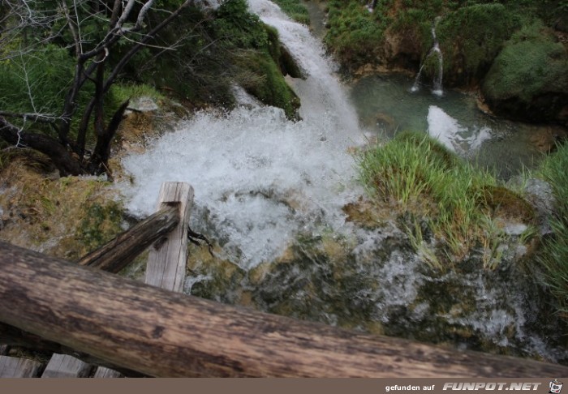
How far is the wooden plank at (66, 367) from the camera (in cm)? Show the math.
Opposite edges: (45, 367), (91, 366)
True size ≈ 23.4 cm
Size in the image = √((91 - 45)² + (367 - 366)²) = 46 px
Focal length ≈ 410 px
Distance from the camera = focal length · true size / size in the image = 410 · 23.4 / 46 = 208.6 cm
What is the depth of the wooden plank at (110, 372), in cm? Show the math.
Opposite edges: (93, 375), (124, 376)
True size ≈ 15.8 cm
Size in the image = √((124 - 93)² + (376 - 375)²) = 31 px
Distance from the camera = focal length · true size / size in the image = 410 · 15.8 / 31 = 209.0 cm
